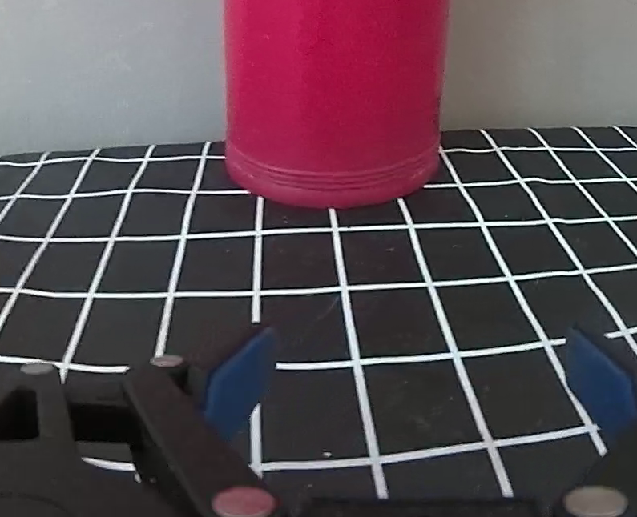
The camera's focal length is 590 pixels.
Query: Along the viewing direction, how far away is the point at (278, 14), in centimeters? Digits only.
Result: 28.4
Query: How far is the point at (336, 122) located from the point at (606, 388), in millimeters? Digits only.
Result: 231
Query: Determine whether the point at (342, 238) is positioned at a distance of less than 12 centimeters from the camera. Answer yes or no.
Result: No.
